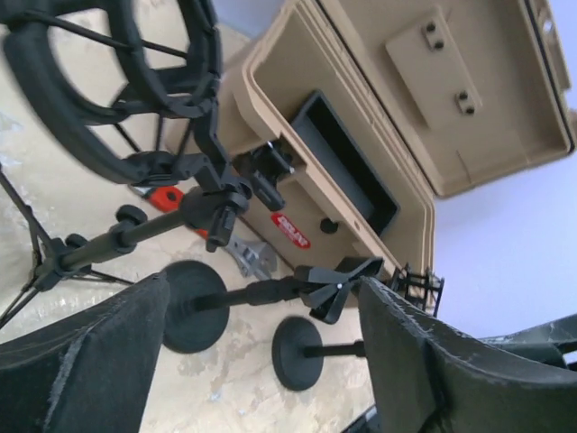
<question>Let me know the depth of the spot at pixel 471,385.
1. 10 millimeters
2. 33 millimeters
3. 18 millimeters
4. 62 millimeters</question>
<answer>4. 62 millimeters</answer>
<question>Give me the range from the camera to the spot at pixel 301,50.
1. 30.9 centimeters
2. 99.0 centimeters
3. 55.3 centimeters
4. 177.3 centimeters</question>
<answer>3. 55.3 centimeters</answer>
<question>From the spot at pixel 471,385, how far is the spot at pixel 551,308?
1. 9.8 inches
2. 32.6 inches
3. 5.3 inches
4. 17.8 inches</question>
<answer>2. 32.6 inches</answer>
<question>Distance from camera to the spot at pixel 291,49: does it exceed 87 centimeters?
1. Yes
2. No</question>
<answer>2. No</answer>
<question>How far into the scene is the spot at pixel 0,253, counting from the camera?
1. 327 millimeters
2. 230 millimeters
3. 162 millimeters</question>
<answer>1. 327 millimeters</answer>
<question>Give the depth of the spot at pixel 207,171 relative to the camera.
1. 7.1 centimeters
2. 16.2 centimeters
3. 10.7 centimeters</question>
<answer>2. 16.2 centimeters</answer>
